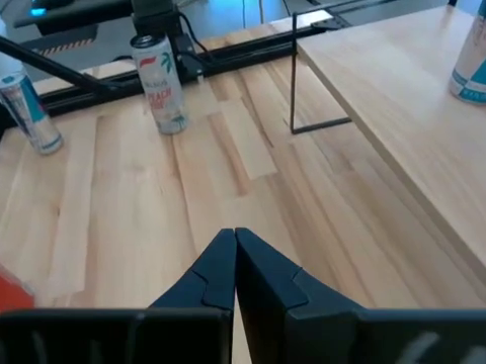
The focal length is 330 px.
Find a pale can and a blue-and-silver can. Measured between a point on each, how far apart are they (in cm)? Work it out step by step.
Pale can: at (153, 56), depth: about 45.7 cm
Blue-and-silver can: at (16, 89), depth: about 49.7 cm
Offset in the image plane: about 21.7 cm
Depth offset = 49.7 - 45.7 = 4.0 cm
Straight-line distance = sqrt(offset in the image plane^2 + depth offset^2) = sqrt(21.7^2 + 4.0^2) = 22.1 cm
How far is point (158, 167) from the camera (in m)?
0.51
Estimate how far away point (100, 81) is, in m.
0.65
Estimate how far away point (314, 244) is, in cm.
37.6
